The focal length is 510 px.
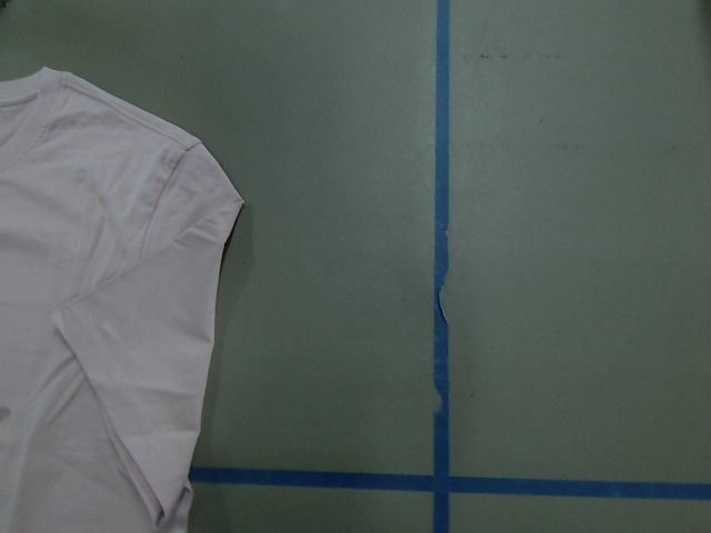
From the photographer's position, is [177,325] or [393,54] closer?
[177,325]

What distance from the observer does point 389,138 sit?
398 mm

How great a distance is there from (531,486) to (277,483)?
0.165 meters

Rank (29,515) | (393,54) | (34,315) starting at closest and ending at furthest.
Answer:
(29,515)
(34,315)
(393,54)

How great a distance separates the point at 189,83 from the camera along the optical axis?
0.419 meters

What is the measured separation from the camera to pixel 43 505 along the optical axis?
34.0 cm

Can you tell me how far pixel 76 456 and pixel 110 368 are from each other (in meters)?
0.062

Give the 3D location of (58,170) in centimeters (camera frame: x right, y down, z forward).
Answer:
(-23.6, -7.5, 40.5)

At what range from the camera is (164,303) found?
37.3 cm

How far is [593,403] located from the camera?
1.121 feet

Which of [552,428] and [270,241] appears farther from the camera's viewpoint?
[270,241]

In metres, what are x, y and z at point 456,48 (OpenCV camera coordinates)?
(0.080, -0.175, 0.415)

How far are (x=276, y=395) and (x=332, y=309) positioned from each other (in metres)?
0.071

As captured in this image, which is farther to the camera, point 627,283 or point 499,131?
point 499,131

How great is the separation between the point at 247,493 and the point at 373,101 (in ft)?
0.987

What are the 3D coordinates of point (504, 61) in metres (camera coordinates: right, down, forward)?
(0.118, -0.162, 0.410)

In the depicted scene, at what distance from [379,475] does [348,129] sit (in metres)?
0.254

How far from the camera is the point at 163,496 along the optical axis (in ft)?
1.041

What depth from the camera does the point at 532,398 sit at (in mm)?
344

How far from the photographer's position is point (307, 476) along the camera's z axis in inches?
13.35

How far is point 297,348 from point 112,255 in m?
0.157

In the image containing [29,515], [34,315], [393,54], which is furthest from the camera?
[393,54]

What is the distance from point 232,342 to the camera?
364mm
